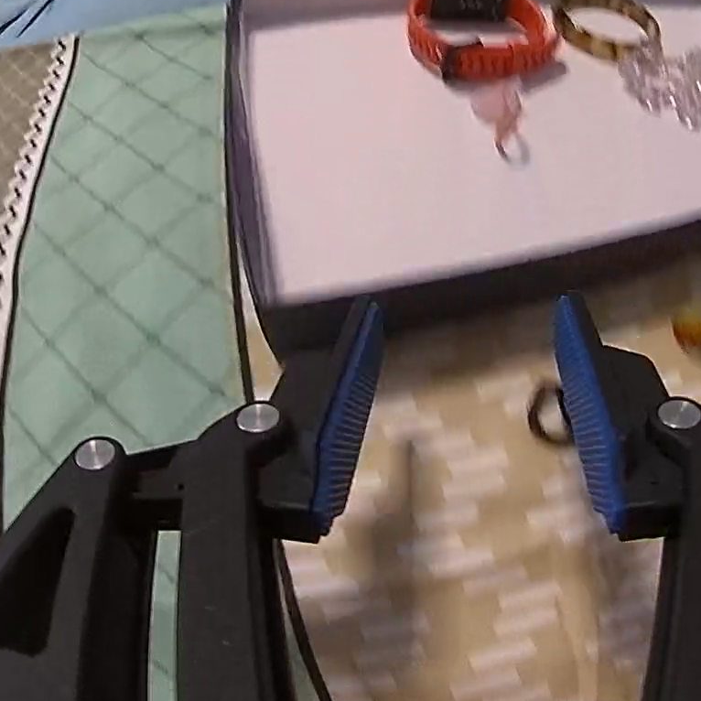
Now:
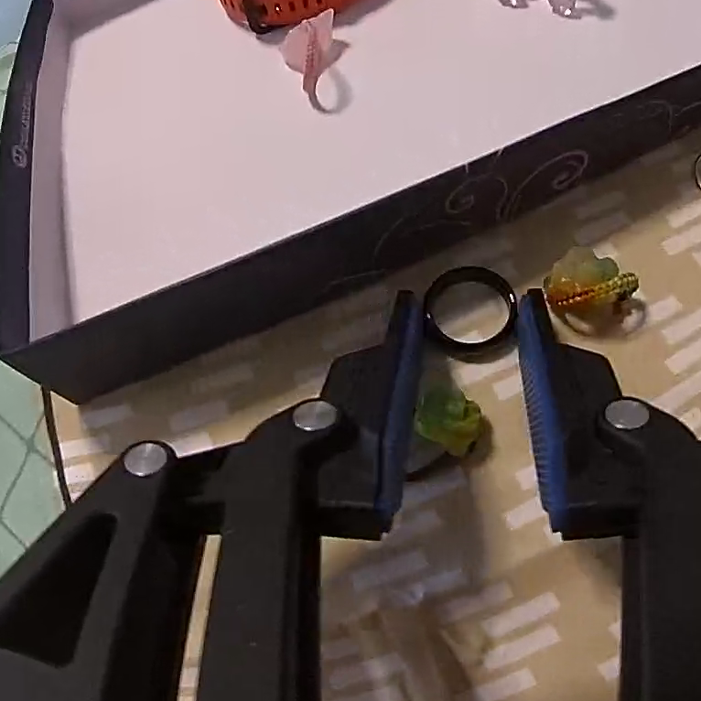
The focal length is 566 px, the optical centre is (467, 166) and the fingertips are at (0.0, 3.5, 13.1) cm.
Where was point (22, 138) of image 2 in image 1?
[241, 118]
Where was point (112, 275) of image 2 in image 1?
[319, 256]
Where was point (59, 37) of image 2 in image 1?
[243, 29]
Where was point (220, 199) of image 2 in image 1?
[424, 213]
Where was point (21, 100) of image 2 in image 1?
[237, 82]
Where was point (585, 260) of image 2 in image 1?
out of view
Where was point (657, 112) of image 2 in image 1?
out of view
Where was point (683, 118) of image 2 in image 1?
out of view
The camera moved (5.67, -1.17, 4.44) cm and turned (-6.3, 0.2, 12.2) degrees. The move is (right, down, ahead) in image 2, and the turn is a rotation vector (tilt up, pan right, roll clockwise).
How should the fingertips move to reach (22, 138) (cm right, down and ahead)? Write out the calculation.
In image 1: (241, 118)
Lens distortion: too large to triangulate
Depth ~ 13.7 cm
Right of the camera ~ -14.0 cm
Down from the camera ~ -0.9 cm
Offset = (right, down, depth) - fingertips = (-14.0, -0.9, 13.7) - (0.0, 3.5, 13.1) = (-14.0, -4.4, 0.6) cm
Between the fingers? no
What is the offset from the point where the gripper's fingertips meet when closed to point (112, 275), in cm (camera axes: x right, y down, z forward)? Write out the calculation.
In image 1: (319, 256)
Lens distortion: too large to triangulate
Depth ~ 13.4 cm
Right of the camera ~ -10.0 cm
Down from the camera ~ 3.1 cm
Offset = (right, down, depth) - fingertips = (-10.0, 3.1, 13.4) - (0.0, 3.5, 13.1) = (-10.0, -0.4, 0.3) cm
Between the fingers? no
